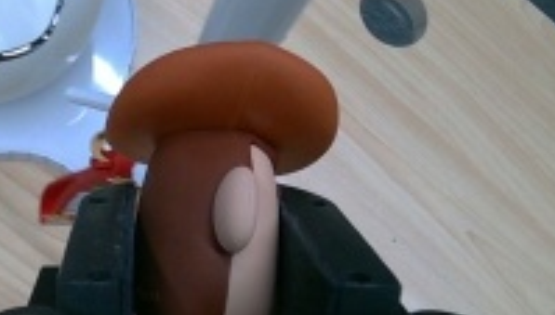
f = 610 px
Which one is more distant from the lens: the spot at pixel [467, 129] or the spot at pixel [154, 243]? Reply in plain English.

Comparing the spot at pixel [154, 243] and the spot at pixel [467, 129], the more distant object is the spot at pixel [467, 129].

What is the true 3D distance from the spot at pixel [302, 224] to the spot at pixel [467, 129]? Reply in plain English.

The straight-line distance between the spot at pixel [302, 224] and the spot at pixel [467, 129] is 36.4 cm.

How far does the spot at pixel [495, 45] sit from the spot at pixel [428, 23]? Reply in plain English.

In the real scene, the spot at pixel [428, 23] and the spot at pixel [495, 45] are separated by 5.0 cm, point to point.

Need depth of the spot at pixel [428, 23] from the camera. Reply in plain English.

The range from the camera to the spot at pixel [428, 23] is 45.3 cm.

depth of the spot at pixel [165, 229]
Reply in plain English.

The distance between the lens and the spot at pixel [165, 229] is 9.2 cm.

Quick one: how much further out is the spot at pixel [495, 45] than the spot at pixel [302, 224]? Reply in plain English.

Depth-wise, the spot at pixel [495, 45] exceeds the spot at pixel [302, 224] by 36.9 cm.

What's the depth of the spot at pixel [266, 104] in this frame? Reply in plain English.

The distance from the camera to the spot at pixel [266, 104] comes out to 9.6 cm.

